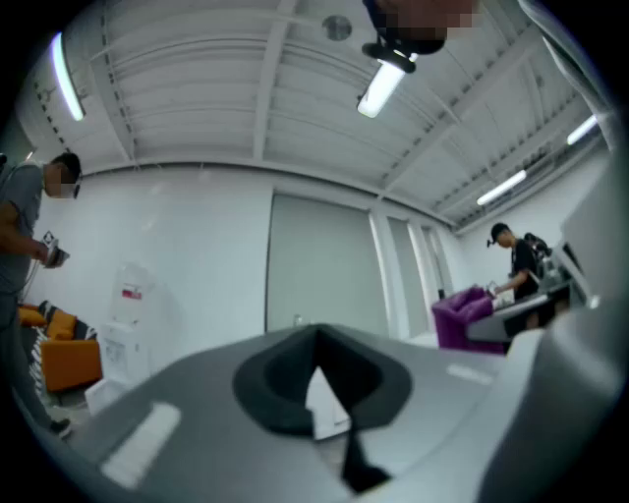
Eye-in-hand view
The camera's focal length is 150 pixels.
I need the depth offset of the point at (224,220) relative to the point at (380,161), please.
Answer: -0.46 m
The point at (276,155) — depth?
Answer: 1.63 m
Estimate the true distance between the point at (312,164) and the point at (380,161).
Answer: 0.98 m
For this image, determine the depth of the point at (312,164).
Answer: 1.80 m
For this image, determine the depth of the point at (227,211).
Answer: 1.38 m
